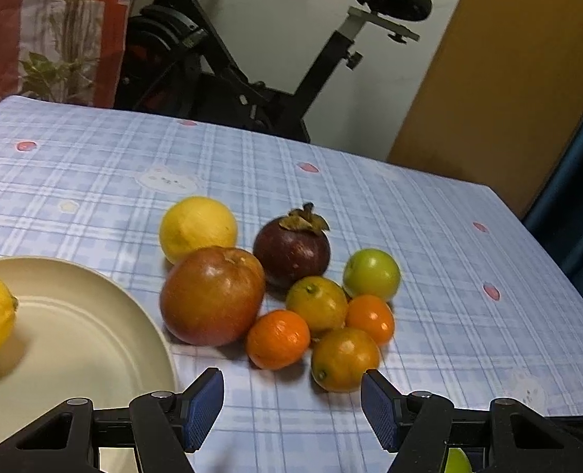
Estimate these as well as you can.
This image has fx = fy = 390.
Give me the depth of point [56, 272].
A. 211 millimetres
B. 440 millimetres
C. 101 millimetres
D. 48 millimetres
A

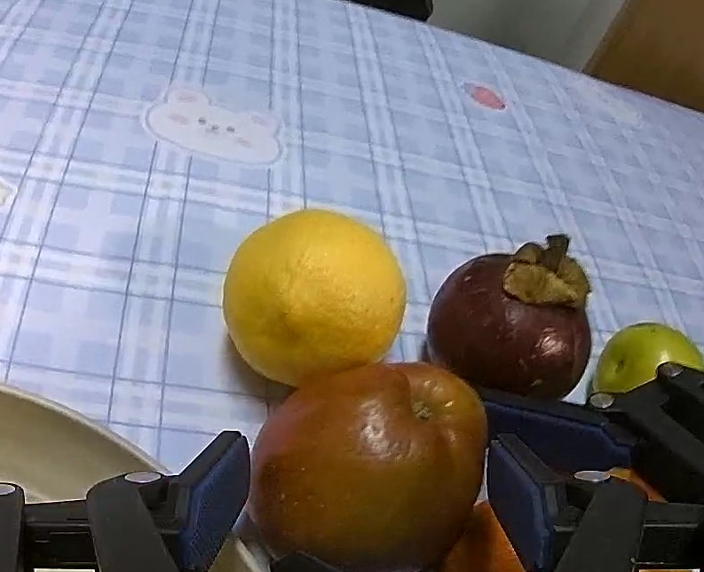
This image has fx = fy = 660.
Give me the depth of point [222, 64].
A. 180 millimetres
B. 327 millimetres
B

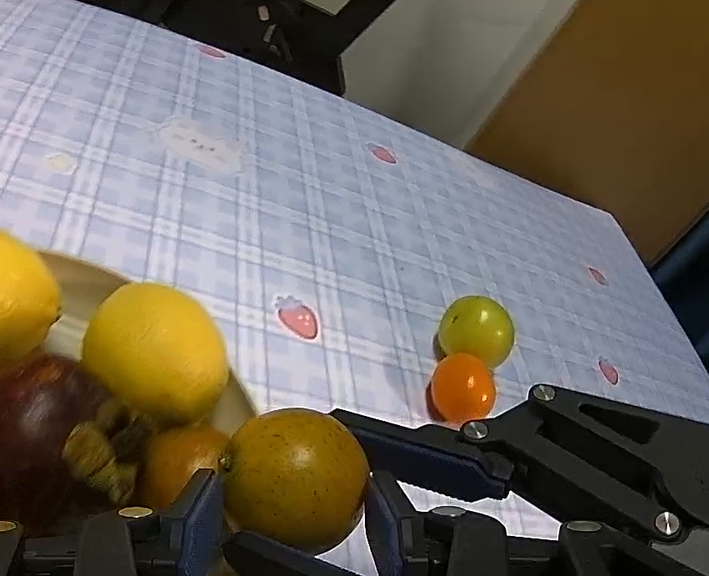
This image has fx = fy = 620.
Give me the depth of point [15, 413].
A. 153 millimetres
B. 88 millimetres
A

